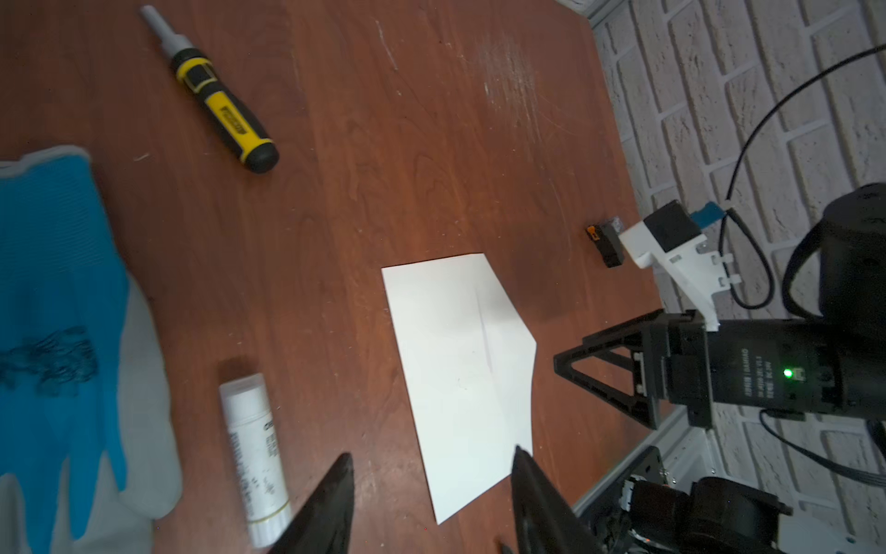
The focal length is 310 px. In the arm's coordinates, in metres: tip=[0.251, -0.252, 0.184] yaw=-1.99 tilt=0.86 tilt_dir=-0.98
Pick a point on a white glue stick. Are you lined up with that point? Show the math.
White glue stick: pixel (244, 393)
Where the gripper would land, going straight down: (311, 409)
Offset right in the image: about -0.047 m
Offset up in the image: about 0.014 m
Image right, in the arm's axes = (cos(yaw), sin(yaw)) = (cos(-1.99), sin(-1.99)) = (-0.407, -0.913)
Image up, in the arm's axes = (-sin(yaw), cos(yaw)) = (0.913, -0.407)
Move = offset right * image right + offset up * image up = -0.047 * (-0.407, -0.913) + 0.014 * (0.913, -0.407) = (0.032, 0.037) m
Goal = tip + move = (0.251, -0.252) + (0.032, 0.037) = (0.283, -0.215) m
Length of the move = sqrt(0.032^2 + 0.037^2) = 0.049 m
Lined up (within 0.02 m)? 0.049 >= 0.02, so no
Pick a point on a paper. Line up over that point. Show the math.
Paper: pixel (465, 343)
Where the gripper would land, going straight down: (311, 409)
Offset right in the image: about 0.149 m
Offset up in the image: about 0.051 m
Image right, in the arm's axes = (cos(yaw), sin(yaw)) = (cos(-1.99), sin(-1.99)) = (-0.407, -0.913)
Image up, in the arm's axes = (-sin(yaw), cos(yaw)) = (0.913, -0.407)
Move = offset right * image right + offset up * image up = 0.149 * (-0.407, -0.913) + 0.051 * (0.913, -0.407) = (-0.014, -0.157) m
Goal = tip + move = (0.251, -0.252) + (-0.014, -0.157) = (0.237, -0.409) m
Length of the move = sqrt((-0.014)^2 + (-0.157)^2) = 0.158 m
Lined up already (within 0.02 m)? 0.158 >= 0.02, so no
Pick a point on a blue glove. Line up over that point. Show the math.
Blue glove: pixel (78, 362)
Where the gripper would land, going straight down: (311, 409)
Offset right in the image: about -0.126 m
Offset up in the image: about 0.032 m
Image right, in the arm's axes = (cos(yaw), sin(yaw)) = (cos(-1.99), sin(-1.99)) = (-0.407, -0.913)
Image up, in the arm's axes = (-sin(yaw), cos(yaw)) = (0.913, -0.407)
Move = offset right * image right + offset up * image up = -0.126 * (-0.407, -0.913) + 0.032 * (0.913, -0.407) = (0.080, 0.102) m
Goal = tip + move = (0.251, -0.252) + (0.080, 0.102) = (0.331, -0.150) m
Length of the move = sqrt(0.080^2 + 0.102^2) = 0.130 m
Lined up already (within 0.02 m)? 0.130 >= 0.02, so no
